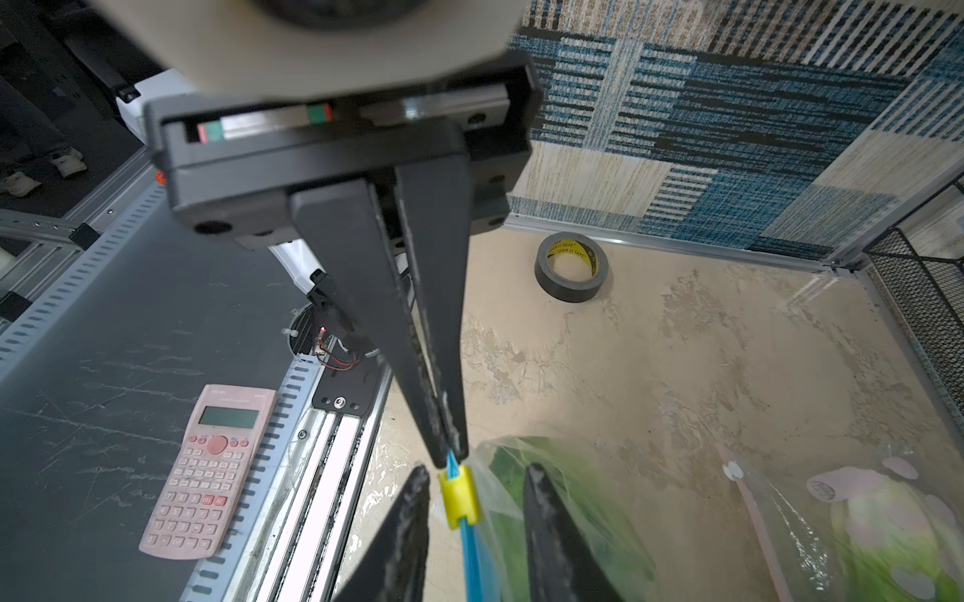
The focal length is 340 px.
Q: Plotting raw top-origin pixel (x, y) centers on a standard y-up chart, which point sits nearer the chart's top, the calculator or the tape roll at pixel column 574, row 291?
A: the calculator
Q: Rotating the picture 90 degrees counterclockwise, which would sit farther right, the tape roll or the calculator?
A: the calculator
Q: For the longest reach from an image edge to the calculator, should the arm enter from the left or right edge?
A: right
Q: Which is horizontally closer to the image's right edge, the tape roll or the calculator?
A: the tape roll
